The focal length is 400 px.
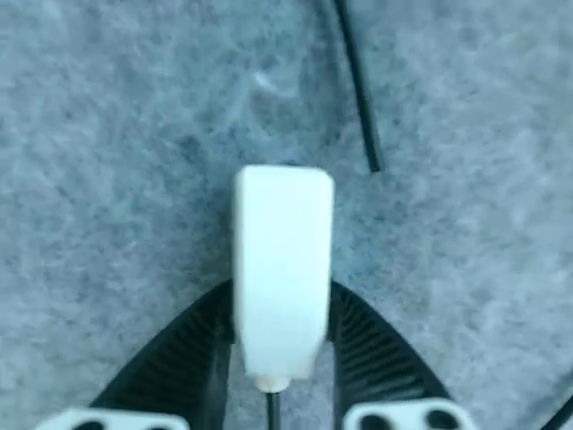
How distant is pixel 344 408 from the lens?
81 millimetres

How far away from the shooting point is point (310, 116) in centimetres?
10.6

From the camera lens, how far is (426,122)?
107mm

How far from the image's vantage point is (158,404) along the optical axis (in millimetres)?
79

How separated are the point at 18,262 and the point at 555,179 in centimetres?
15.0

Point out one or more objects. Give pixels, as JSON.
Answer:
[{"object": "white outlet socket", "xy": [282, 255]}]

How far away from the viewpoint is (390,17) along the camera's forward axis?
0.335ft

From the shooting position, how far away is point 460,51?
0.104 metres

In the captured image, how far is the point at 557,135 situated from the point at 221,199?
92 mm

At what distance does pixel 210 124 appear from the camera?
0.106m

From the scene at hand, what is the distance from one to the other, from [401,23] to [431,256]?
0.062 m

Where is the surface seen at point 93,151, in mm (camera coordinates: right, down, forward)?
(-53, -17, 107)

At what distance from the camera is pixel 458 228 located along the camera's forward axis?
11.3 centimetres

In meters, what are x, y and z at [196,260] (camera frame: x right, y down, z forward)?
(-0.028, 0.013, 0.114)

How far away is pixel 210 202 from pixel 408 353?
6.3 cm
